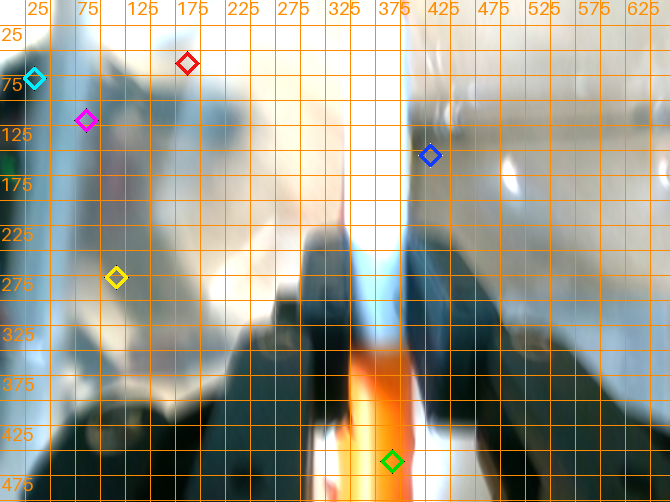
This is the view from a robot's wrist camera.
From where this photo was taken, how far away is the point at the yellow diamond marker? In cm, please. 22.7 cm
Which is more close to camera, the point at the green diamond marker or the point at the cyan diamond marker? The point at the green diamond marker
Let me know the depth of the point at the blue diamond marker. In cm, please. 17.8 cm
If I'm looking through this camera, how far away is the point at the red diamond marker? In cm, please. 22.0 cm
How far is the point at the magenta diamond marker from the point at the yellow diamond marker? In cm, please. 7.6 cm
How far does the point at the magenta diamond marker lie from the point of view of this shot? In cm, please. 20.5 cm
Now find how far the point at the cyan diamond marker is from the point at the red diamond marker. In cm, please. 7.4 cm
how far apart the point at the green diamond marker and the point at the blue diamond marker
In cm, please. 12.1 cm
